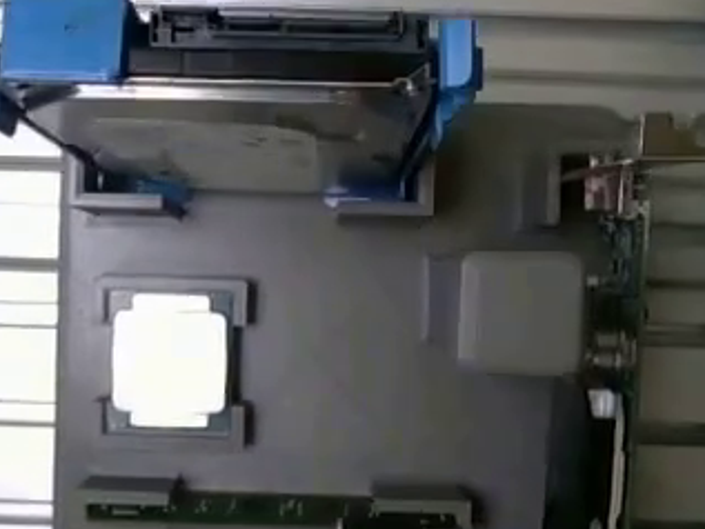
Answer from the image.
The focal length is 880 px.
### Based on this photo, what's the distance between the ram seen at (x=247, y=507) and the surface at (x=350, y=285)? Answer in centimeters. Round it.
9

### Out of the grey holder tray seen at (x=336, y=398) and the surface at (x=196, y=150), which is closer in?
surface at (x=196, y=150)

### Check which of the ram seen at (x=247, y=507) and the surface at (x=425, y=103) is farther from the camera.
ram seen at (x=247, y=507)

### The square processor seen at (x=172, y=361) is how far from the camera? Answer in centimeters. Round it.
32

